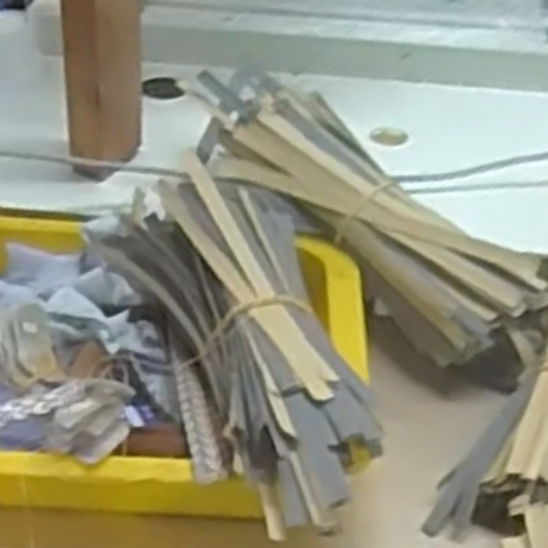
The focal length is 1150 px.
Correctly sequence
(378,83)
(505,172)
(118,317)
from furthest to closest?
1. (378,83)
2. (505,172)
3. (118,317)

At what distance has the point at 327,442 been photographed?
1.556 feet

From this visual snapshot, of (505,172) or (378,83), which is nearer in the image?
(505,172)

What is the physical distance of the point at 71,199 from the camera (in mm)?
670

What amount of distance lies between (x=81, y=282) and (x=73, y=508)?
13.2 cm

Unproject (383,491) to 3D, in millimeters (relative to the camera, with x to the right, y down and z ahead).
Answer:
(51, 101, 531)

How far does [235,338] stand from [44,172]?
8.54 inches

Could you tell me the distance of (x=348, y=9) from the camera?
84.7cm

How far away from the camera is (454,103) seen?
81.4 centimetres

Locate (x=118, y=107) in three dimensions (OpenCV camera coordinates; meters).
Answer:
(-0.099, -0.106, 0.730)

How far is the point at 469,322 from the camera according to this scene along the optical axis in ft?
1.893

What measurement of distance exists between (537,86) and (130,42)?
0.295 metres

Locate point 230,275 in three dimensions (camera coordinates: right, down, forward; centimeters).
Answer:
(-2.1, 0.1, 55.3)

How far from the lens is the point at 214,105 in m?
0.663

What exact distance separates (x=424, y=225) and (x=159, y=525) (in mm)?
213

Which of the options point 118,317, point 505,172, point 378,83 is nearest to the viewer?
point 118,317

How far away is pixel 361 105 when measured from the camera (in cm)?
80.6

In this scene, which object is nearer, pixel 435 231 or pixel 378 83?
pixel 435 231

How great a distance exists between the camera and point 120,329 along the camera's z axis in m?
0.593

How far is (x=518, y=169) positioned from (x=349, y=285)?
153 millimetres

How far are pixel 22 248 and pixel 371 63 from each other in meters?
0.301

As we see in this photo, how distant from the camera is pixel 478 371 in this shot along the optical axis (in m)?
0.606
